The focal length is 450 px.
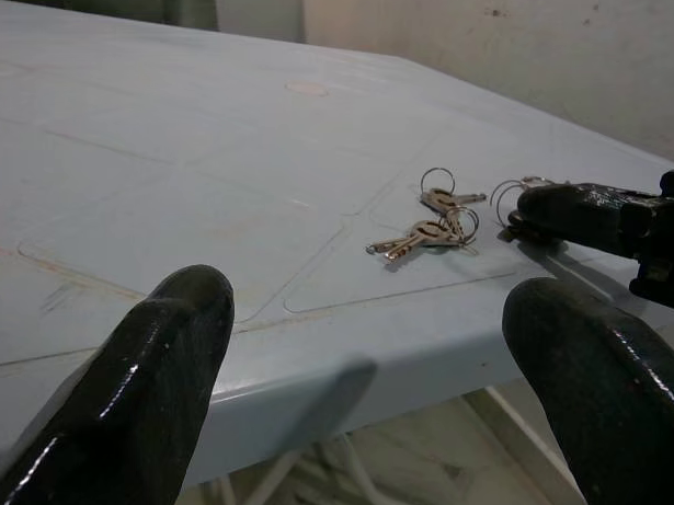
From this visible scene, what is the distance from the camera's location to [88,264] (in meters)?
0.175

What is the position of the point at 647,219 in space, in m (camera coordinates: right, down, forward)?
(0.127, -0.013, 0.182)

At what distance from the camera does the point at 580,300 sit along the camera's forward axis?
8.1 cm

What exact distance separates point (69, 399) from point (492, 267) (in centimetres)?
20.4

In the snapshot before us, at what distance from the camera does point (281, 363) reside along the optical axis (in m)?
0.149

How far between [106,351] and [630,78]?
975mm

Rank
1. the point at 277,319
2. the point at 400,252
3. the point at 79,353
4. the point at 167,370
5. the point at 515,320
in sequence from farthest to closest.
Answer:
1. the point at 400,252
2. the point at 277,319
3. the point at 79,353
4. the point at 515,320
5. the point at 167,370

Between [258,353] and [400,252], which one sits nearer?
[258,353]

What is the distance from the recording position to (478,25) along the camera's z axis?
95.0 cm

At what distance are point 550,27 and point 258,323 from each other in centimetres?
92.9

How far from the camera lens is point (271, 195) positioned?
0.259 m

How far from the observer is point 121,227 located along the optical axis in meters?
0.202

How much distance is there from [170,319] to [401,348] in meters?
0.110

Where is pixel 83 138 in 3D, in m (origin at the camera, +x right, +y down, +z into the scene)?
(-0.160, -0.072, 0.283)

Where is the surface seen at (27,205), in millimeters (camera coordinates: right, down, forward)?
(-140, -21, 204)

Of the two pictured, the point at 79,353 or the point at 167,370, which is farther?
the point at 79,353

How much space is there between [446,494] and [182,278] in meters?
0.960

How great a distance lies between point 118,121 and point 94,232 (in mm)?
162

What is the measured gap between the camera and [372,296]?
0.627 feet

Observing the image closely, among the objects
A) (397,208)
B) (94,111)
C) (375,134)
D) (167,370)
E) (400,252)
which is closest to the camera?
(167,370)

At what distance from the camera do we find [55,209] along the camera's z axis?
0.674 feet

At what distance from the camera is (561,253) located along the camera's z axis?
252 millimetres

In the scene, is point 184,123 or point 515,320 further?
point 184,123
